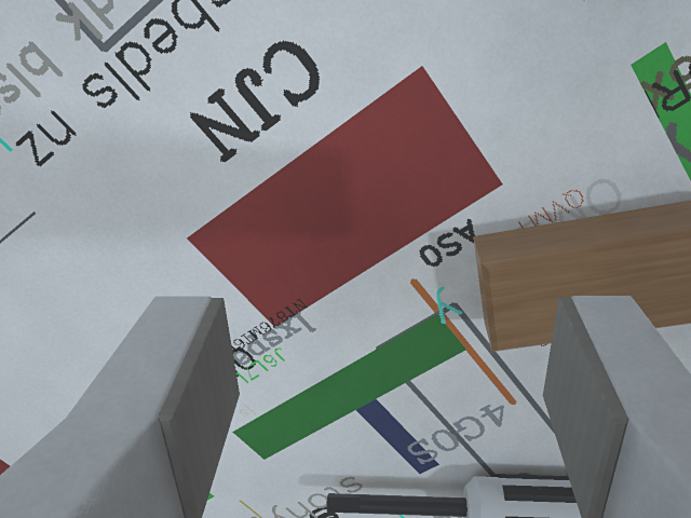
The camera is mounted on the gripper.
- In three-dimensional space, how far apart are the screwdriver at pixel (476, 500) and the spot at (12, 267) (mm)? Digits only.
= 143
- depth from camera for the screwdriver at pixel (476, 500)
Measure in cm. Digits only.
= 17.7
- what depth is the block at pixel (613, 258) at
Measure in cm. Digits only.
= 13.2
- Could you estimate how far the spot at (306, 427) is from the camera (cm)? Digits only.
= 18.3
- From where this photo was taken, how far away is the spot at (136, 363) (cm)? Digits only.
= 8.1
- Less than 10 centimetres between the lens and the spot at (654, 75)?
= Nope
